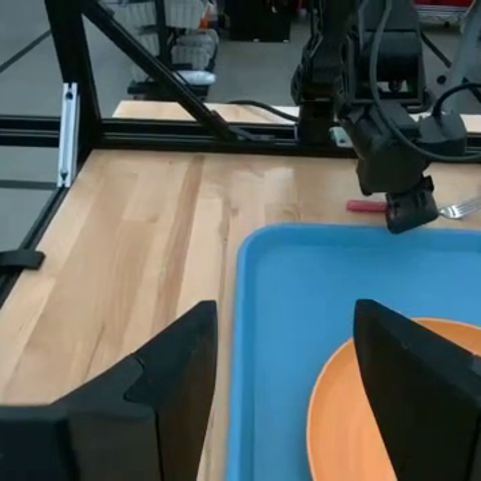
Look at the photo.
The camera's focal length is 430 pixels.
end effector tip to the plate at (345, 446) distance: 274 mm
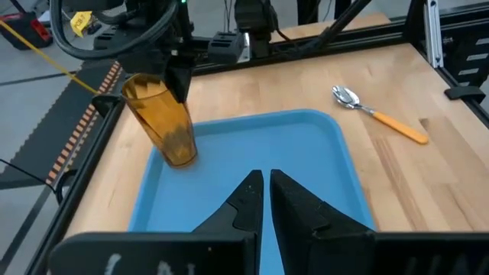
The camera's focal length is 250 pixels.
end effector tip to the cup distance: 313 mm
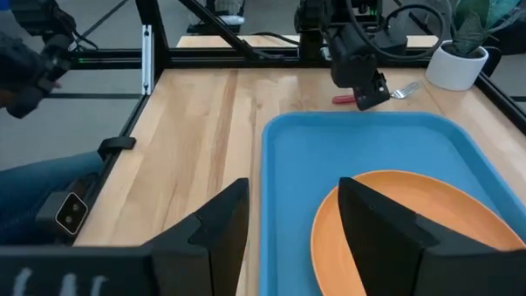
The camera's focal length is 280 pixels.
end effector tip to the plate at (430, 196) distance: 353 mm
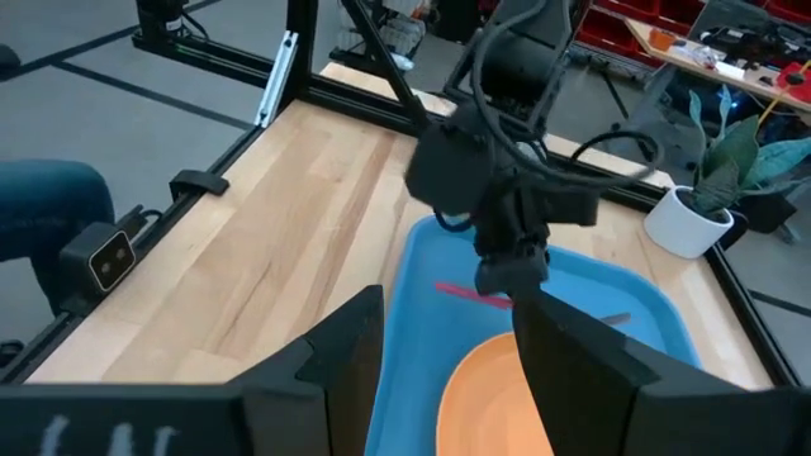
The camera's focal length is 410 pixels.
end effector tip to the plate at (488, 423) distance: 290 mm
